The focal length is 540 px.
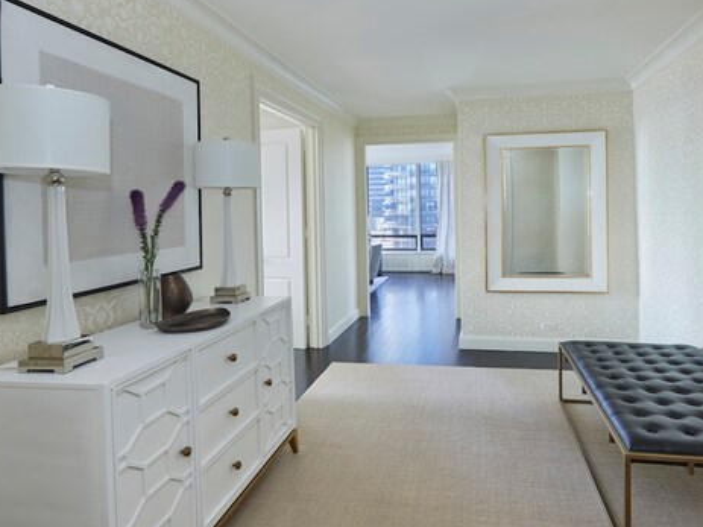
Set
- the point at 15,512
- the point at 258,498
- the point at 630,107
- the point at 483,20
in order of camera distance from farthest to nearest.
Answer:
the point at 630,107 > the point at 483,20 > the point at 258,498 > the point at 15,512

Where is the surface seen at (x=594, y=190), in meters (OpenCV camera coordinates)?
(2.18, -0.65, 4.64)

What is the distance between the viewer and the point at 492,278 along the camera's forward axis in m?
4.94

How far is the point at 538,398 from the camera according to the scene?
3.54 meters

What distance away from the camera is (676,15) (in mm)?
3022

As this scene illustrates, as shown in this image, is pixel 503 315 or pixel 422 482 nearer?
pixel 422 482

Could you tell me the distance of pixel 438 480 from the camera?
251 centimetres

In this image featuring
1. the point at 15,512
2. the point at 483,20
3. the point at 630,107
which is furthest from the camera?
the point at 630,107

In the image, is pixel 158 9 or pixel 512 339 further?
pixel 512 339

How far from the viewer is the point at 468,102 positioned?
16.0 feet

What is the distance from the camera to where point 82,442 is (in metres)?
1.48

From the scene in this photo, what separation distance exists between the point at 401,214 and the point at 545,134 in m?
7.08

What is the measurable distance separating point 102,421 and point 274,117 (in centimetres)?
401

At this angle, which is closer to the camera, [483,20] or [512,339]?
[483,20]

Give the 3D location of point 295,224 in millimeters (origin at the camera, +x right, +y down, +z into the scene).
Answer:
(-511, -364, 5099)

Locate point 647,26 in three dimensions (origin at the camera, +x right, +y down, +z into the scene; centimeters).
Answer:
(183, -147, 321)

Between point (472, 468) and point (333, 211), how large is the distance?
11.1 feet

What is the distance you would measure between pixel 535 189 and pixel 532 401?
212 centimetres

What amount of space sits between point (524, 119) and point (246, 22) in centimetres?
268

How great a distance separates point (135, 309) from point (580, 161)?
12.8ft

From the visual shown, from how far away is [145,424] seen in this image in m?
1.64

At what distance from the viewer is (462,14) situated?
120 inches

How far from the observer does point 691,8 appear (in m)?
2.90
